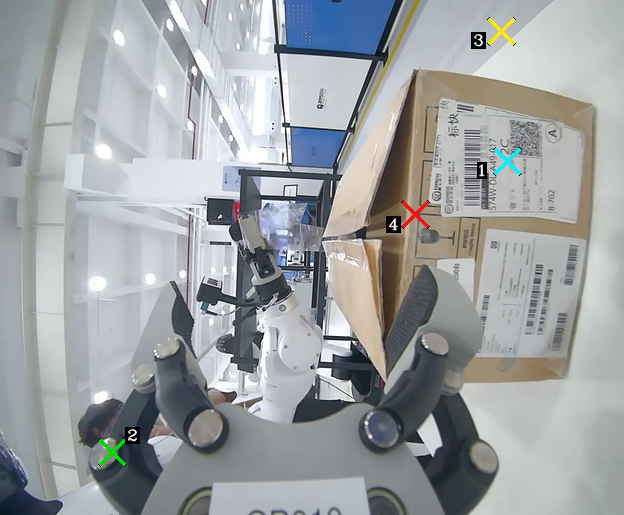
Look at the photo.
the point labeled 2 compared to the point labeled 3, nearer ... point labeled 2
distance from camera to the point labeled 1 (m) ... 0.167
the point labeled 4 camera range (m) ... 0.169
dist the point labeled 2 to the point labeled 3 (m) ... 1.619
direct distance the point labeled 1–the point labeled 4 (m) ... 0.085
